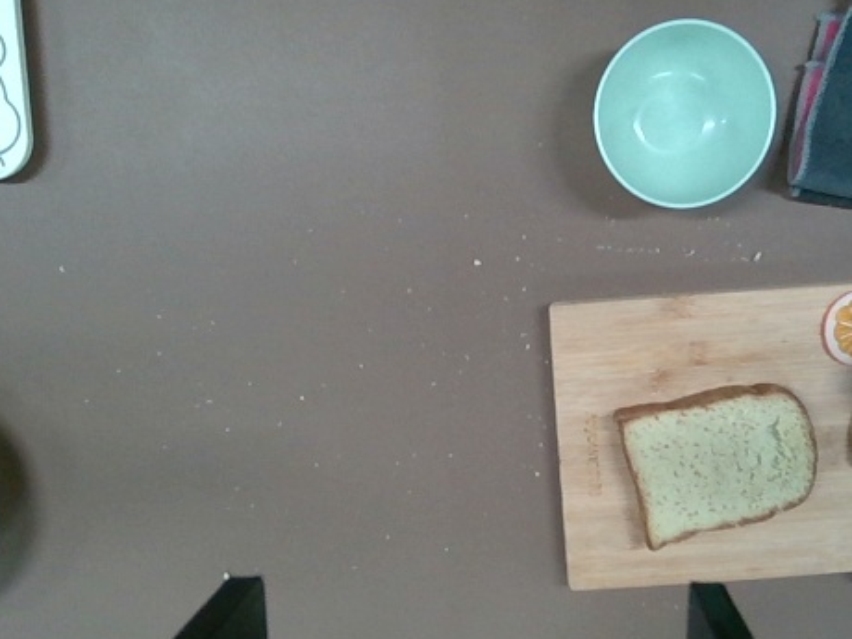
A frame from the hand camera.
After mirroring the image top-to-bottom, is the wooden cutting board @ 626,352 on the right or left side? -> right
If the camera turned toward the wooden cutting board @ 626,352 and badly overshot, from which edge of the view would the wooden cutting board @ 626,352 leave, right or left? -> left
